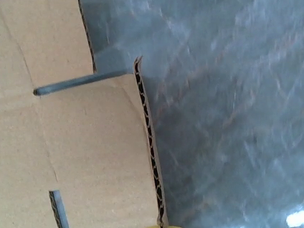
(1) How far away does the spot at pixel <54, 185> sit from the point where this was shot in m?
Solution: ~0.150 metres
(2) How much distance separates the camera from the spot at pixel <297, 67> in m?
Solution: ~0.123 metres
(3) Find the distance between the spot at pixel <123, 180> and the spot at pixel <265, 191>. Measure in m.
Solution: ~0.070 metres
